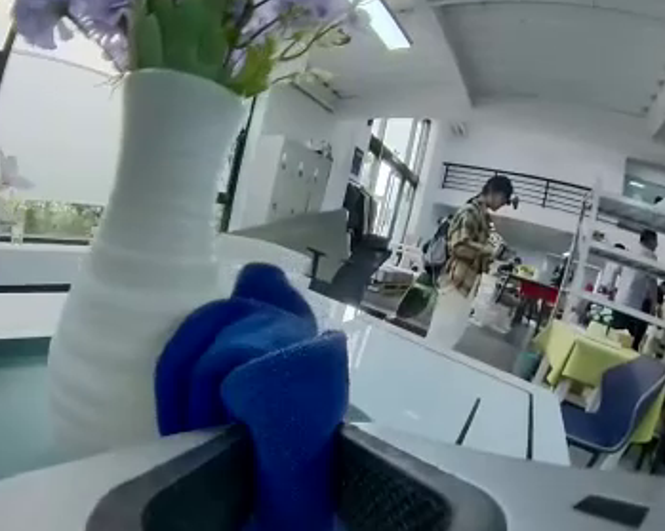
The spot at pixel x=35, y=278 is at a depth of 1.6 meters.
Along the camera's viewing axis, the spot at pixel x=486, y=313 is 3.5 meters out.
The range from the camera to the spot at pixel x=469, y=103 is 2.9 meters.
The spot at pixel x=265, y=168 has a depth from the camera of 3.1 meters.
